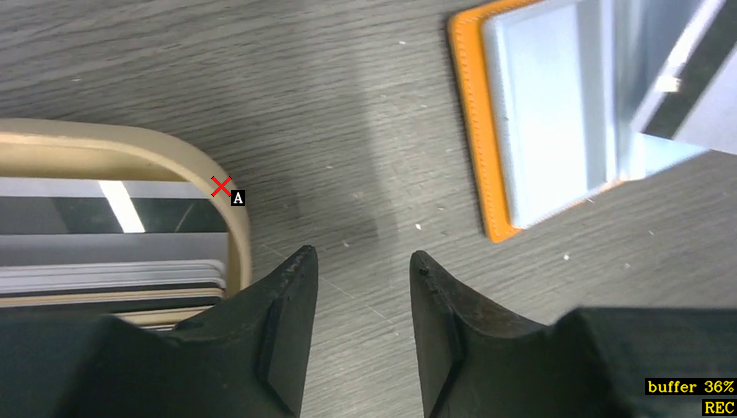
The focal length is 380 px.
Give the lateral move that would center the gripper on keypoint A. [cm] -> left: 4.9
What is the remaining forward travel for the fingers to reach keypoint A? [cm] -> 0.8
